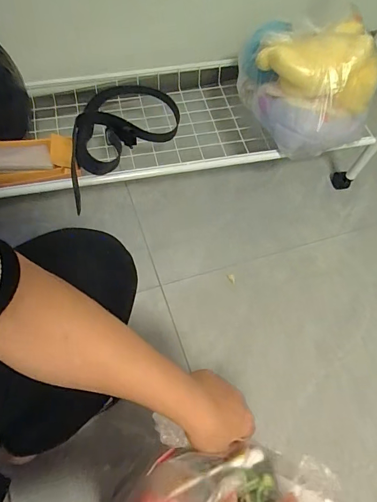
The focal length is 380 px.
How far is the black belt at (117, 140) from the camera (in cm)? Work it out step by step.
Edge pixels: (73, 191), (177, 106)
True size: about 28.7 cm
Apparent size = sqrt((177 - 73)^2 + (191 - 106)^2) = 134 px
Distance from the camera = focal length * true size / apparent size = 380 * 28.7 / 134 = 81.4 cm
